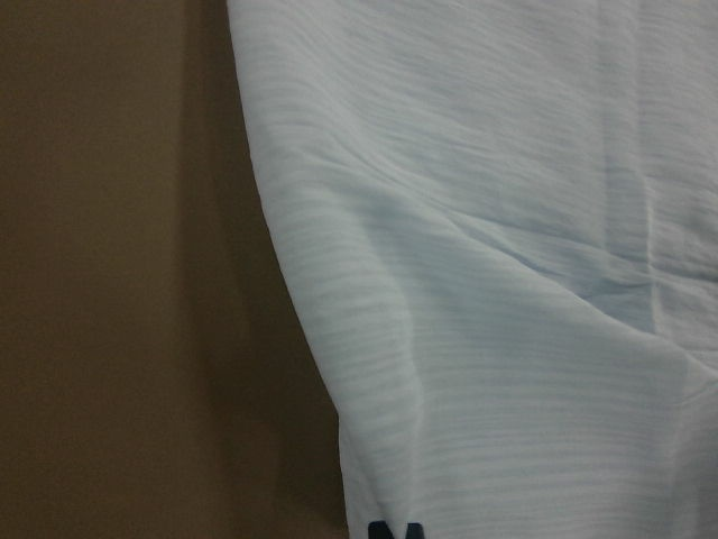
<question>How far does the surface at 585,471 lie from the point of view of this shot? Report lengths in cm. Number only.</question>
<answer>21.6</answer>
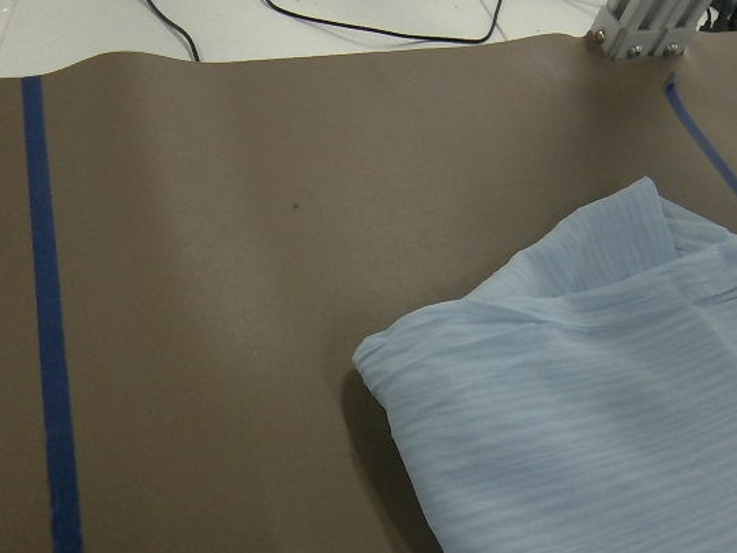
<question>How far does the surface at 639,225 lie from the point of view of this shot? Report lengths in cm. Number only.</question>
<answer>35.4</answer>
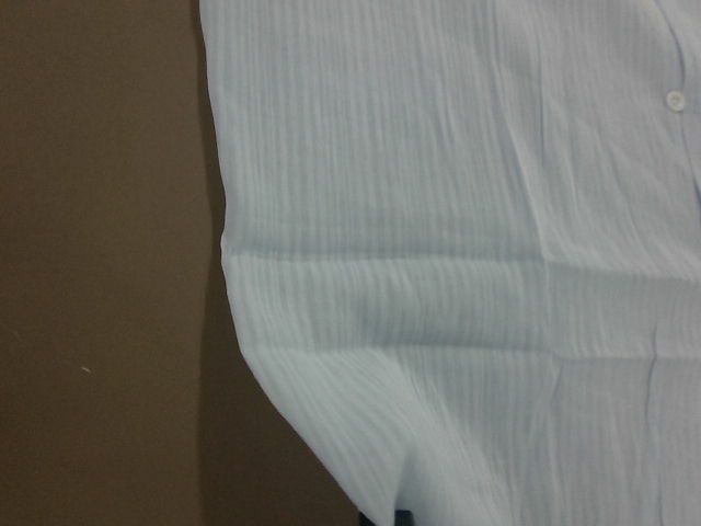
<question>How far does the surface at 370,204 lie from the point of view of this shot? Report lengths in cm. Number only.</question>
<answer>22.9</answer>
